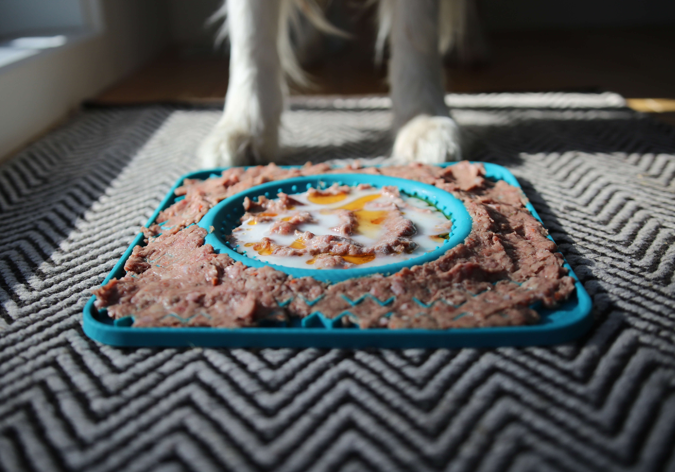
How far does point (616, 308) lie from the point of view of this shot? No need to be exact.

It's 35 cm away.

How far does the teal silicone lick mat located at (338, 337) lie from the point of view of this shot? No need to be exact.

It's 33 cm away.

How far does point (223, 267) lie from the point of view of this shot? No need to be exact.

It's 37 cm away.

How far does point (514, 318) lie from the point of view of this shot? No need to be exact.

It's 33 cm away.

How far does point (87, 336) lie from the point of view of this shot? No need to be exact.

It's 34 cm away.

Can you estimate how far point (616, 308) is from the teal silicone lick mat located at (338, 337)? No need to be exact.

About 12 cm.

